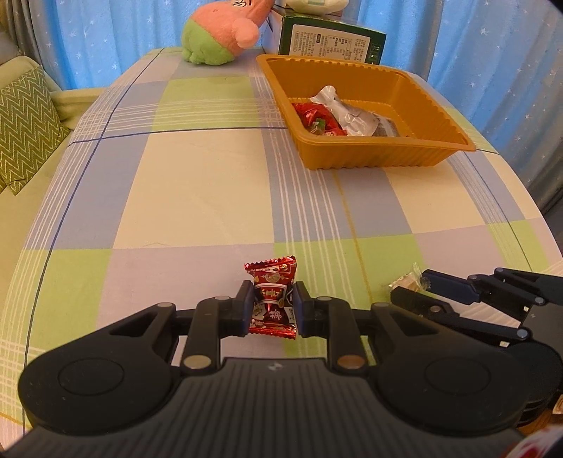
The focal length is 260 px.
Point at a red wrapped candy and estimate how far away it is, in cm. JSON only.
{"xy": [273, 296], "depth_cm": 15.3}
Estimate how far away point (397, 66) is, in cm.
68.7
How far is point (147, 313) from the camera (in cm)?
8.4
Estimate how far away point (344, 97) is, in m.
0.392
